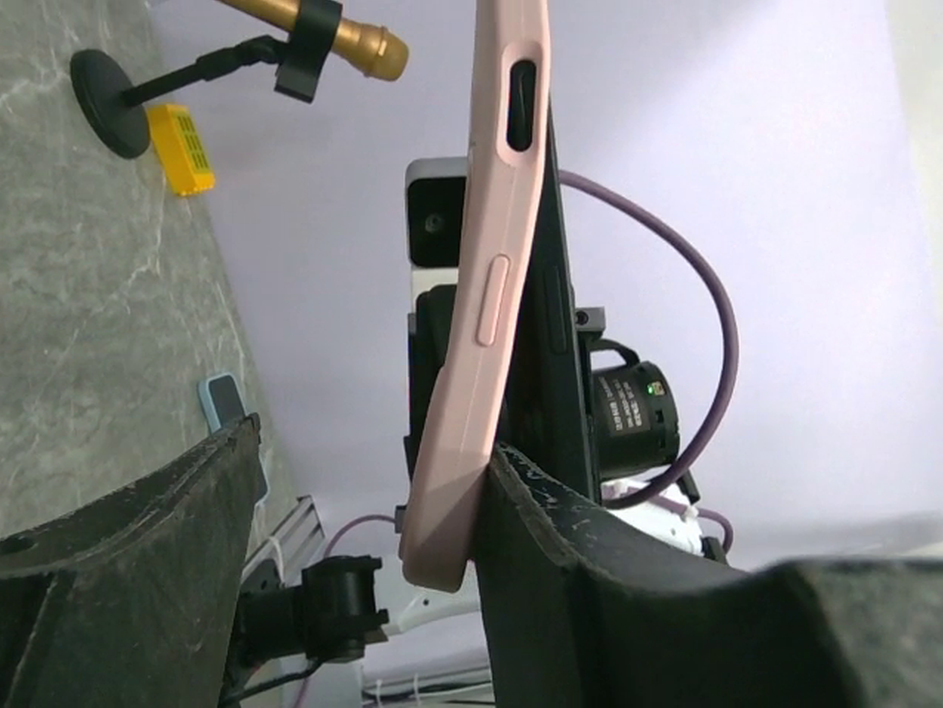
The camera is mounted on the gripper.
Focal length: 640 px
sideways offset of the pink rubbery phone case @ (x=513, y=39) from fingertips: Right by 1.2 inches.
approach-axis distance from the gripper tips to the pink rubbery phone case @ (x=513, y=39): 1.9 inches.
